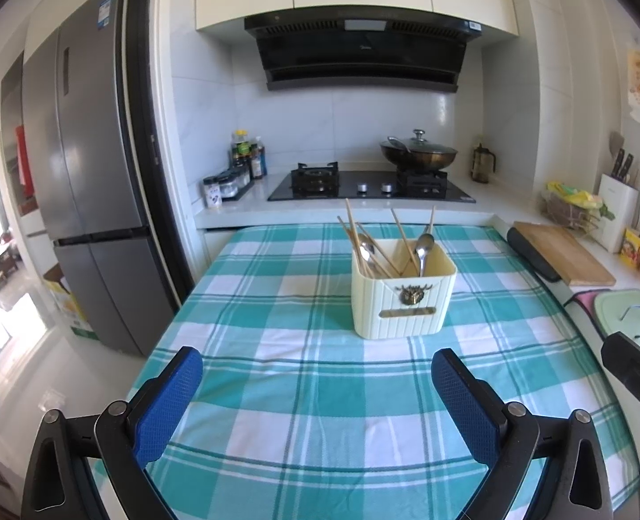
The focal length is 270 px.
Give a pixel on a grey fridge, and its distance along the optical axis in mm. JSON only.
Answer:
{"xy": [87, 200], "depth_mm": 799}

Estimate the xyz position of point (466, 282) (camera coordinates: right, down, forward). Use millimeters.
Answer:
(336, 49, 563)

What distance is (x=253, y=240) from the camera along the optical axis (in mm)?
792

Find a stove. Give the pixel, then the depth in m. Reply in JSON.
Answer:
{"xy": [371, 187], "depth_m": 1.003}

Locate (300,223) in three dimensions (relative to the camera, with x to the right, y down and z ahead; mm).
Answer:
(-63, -117, 863)

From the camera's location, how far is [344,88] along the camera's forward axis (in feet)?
3.67

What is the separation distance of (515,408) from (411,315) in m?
0.37

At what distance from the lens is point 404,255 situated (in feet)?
1.60

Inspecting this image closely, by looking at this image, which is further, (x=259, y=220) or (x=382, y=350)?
(x=259, y=220)

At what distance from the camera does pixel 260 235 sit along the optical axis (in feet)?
2.68

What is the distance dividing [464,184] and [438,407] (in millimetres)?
1059

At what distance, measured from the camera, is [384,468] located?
25.2cm

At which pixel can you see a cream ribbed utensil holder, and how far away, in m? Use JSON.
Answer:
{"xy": [402, 300], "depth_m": 0.399}

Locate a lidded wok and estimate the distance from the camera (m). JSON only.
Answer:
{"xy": [418, 153], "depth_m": 0.881}

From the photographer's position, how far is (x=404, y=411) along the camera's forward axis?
1.055 feet

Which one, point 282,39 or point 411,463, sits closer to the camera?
point 411,463

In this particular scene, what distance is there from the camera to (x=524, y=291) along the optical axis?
512mm

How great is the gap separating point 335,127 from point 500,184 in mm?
828

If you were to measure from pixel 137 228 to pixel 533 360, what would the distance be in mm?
1202

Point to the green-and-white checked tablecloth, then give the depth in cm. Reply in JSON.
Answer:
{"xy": [318, 400], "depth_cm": 34.9}

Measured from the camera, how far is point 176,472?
23.7cm

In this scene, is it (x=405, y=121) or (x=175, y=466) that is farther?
(x=405, y=121)
